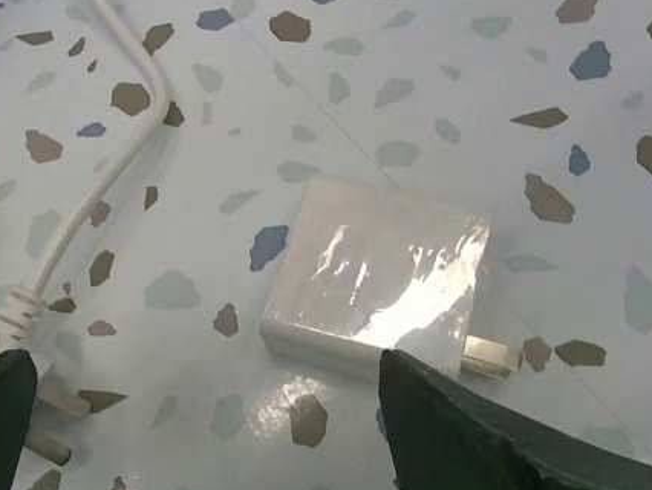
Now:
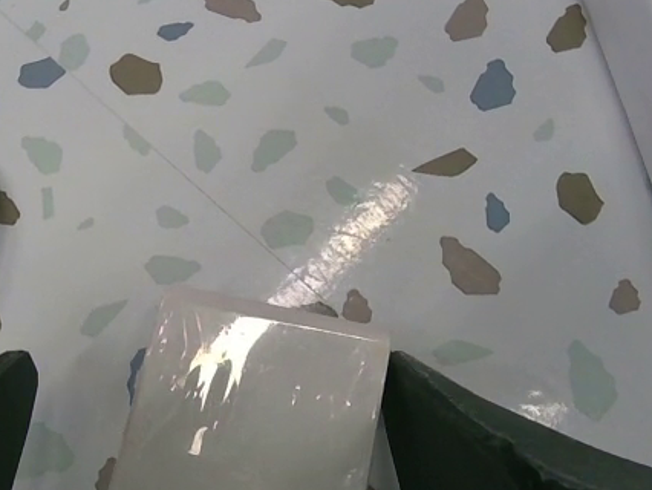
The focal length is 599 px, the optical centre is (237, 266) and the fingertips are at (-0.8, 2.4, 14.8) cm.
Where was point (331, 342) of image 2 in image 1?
[445, 218]
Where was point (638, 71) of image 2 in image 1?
out of view
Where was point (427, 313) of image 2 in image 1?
[505, 230]
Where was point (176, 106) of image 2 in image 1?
[319, 53]
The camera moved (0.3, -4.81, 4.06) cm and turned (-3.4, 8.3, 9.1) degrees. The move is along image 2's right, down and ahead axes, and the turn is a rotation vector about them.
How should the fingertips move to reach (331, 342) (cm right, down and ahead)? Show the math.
Match in image 1: (445, 218)
Lens distortion: small
Corrected for the turn = (445, 218) rotated by (3.4, -8.3, -9.1) degrees = (341, 160)
Shift in y = 160 - 342 = -182 px
Pixels from centre = 160 - 266 = -106 px
Depth = (focal length * move down - pixels from centre * move ahead) / shift = (599 * (-4.81) - (-106) * 4.06) / (-182) = (-2881.19 - (-430.36)) / (-182) = -2450.83 / (-182) = 13.5 cm
Right of the camera = (x - centre x) * depth / focal length = (331 - 237) * 13.5 / 599 = 2.1 cm
Down from the camera = (y - centre y) * depth / focal length = (342 - 266) * 13.5 / 599 = 1.7 cm
From the fingertips = (right, down, depth) - fingertips = (2.1, 1.7, 13.5) - (-0.8, 2.4, 14.8) = (2.9, -0.7, -1.3) cm
Would closing now pinch that exact spot? maybe
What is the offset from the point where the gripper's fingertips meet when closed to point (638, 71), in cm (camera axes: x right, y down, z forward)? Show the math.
Match in image 1: out of view, so can't triangulate
Depth by eye: about 16.5 cm
Right of the camera: about 11.2 cm
Down from the camera: about -5.5 cm
From the fingertips = (right, down, depth) - fingertips = (11.2, -5.5, 16.5) - (-0.8, 2.4, 14.8) = (12.0, -7.9, 1.7) cm
Would closing now pinch that exact spot? no
